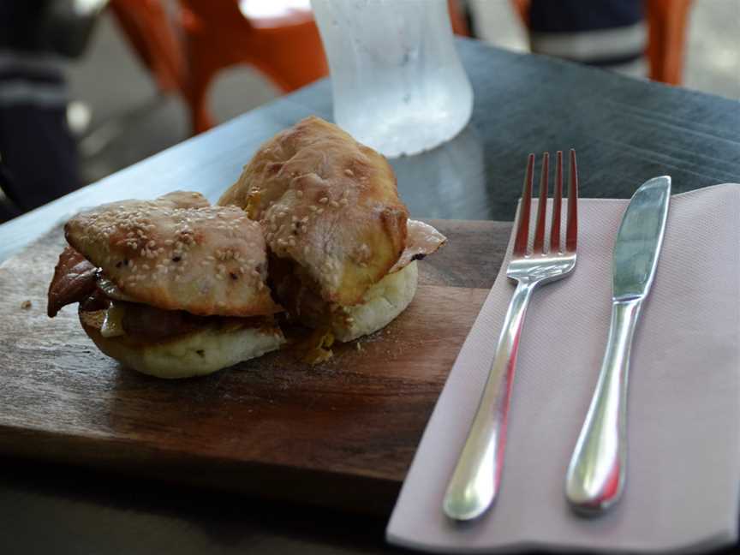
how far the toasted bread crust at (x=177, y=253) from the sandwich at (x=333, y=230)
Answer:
Approximately 0.064 meters.
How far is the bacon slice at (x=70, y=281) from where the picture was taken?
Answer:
Approximately 0.632 meters.
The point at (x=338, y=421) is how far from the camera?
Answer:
Approximately 0.565 meters.
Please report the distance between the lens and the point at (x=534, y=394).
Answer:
Approximately 0.537 meters.
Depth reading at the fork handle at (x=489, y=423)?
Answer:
Approximately 0.516 meters.
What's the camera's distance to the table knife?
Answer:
Approximately 0.526 meters.
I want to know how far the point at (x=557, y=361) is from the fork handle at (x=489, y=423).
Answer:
Approximately 0.050 meters.
